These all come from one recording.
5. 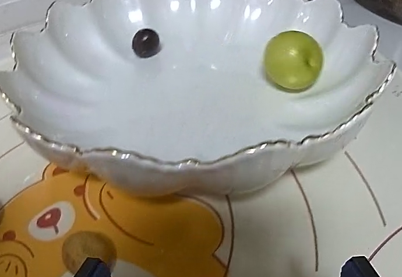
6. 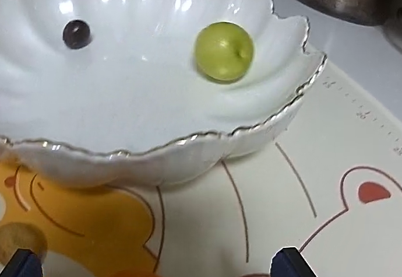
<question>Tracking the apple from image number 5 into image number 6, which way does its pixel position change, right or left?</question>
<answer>left</answer>
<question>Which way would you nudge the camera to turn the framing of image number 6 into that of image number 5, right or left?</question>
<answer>left</answer>
